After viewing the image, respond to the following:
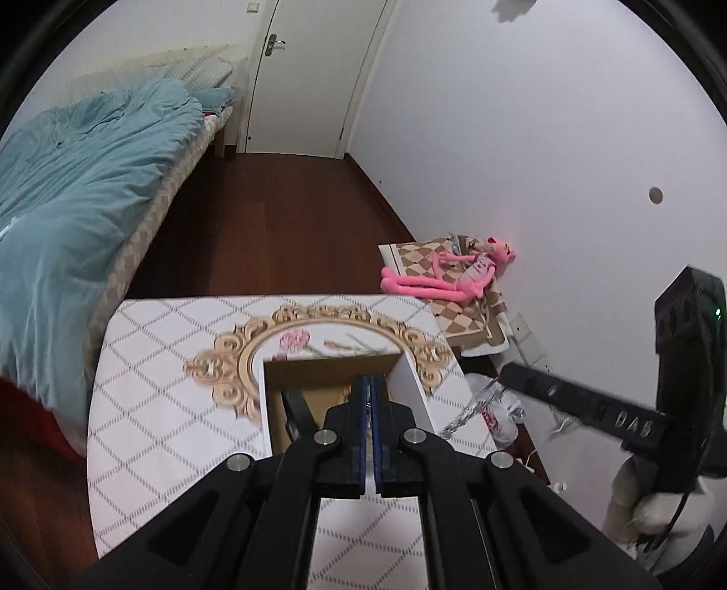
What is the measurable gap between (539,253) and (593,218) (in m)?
0.228

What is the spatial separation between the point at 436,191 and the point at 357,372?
1123 millimetres

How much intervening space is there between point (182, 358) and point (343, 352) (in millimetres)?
232

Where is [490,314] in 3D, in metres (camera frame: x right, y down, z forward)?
(0.443, 0.021, 0.915)

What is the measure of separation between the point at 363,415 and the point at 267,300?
364mm

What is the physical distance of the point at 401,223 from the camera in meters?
1.522

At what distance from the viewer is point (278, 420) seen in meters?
0.304

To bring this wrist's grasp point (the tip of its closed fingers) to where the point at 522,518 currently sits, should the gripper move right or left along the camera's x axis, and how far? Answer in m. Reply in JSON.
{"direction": "right", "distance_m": 0.038}

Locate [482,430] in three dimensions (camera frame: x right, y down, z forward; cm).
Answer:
(17.9, 18.6, 37.2)

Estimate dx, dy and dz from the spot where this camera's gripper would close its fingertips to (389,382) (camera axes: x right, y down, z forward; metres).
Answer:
(0.033, 0.068, 0.244)

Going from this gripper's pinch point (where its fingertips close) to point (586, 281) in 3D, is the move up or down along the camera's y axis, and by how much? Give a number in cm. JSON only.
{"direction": "up", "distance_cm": 11.1}

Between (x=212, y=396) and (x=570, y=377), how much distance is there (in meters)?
0.899

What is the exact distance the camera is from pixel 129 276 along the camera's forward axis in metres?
0.399

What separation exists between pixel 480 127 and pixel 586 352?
0.919 metres

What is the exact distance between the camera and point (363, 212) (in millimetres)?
1634

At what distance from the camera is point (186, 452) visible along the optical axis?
0.239 metres

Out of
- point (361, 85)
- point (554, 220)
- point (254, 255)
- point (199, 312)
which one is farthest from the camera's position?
point (361, 85)

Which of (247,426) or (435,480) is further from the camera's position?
(247,426)

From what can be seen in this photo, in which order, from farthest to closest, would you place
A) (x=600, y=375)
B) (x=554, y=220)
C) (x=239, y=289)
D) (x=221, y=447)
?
(x=239, y=289)
(x=554, y=220)
(x=600, y=375)
(x=221, y=447)

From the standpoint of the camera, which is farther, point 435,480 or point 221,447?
point 221,447

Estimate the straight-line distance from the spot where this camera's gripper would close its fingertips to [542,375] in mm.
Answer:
112

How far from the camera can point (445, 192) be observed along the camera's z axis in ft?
3.764

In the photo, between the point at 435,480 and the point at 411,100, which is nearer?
the point at 435,480

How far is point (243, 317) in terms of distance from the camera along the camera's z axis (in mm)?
390

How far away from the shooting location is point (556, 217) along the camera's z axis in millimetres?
677

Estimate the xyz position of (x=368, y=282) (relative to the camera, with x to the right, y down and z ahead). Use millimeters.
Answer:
(13, -115, 1222)

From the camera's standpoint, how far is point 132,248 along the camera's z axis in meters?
0.412
